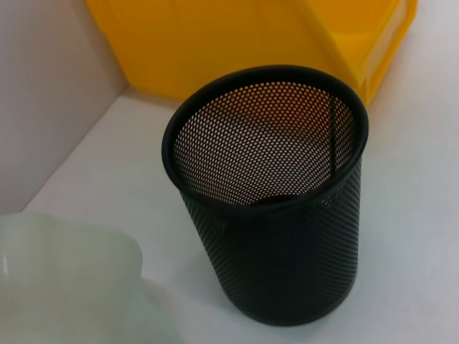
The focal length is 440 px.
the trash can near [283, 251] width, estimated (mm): 77
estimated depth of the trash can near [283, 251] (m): 0.17
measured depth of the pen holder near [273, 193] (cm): 26
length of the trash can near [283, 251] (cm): 13
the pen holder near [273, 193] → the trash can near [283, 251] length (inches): 4
